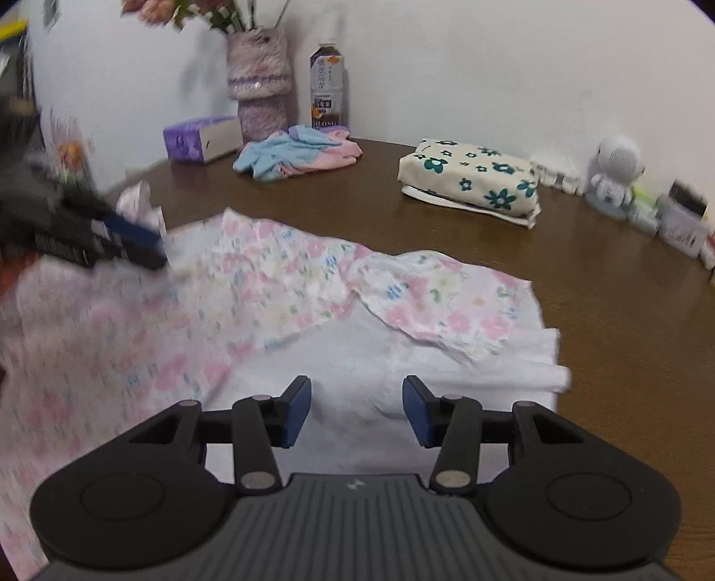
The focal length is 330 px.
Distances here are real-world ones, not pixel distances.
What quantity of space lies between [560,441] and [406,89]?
24.67 inches

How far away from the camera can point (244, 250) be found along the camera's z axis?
0.298 meters

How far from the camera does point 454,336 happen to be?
0.210 meters

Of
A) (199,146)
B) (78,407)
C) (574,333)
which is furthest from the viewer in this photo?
(199,146)

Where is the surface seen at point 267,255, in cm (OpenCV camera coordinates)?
(-7.9, -4.2, 28.8)

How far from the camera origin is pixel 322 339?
8.49 inches

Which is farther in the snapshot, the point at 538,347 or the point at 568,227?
the point at 568,227

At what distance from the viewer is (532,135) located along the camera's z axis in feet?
1.543

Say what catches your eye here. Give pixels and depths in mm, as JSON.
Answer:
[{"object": "brown table", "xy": [603, 286], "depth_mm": 271}, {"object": "folded green-flowered cloth", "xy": [469, 181], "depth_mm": 343}, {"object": "pink floral garment", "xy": [286, 277], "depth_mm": 262}]

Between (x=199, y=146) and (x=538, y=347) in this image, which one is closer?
(x=538, y=347)

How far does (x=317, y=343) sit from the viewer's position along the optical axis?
0.214 metres

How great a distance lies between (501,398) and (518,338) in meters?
0.042

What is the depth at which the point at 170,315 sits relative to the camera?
9.22 inches

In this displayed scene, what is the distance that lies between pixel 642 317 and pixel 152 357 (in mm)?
428

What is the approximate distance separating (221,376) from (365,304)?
11.1 centimetres

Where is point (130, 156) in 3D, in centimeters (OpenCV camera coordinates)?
(-93.3, -60.3, 104.2)

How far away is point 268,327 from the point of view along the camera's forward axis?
0.734 ft

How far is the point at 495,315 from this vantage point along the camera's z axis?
21.0cm
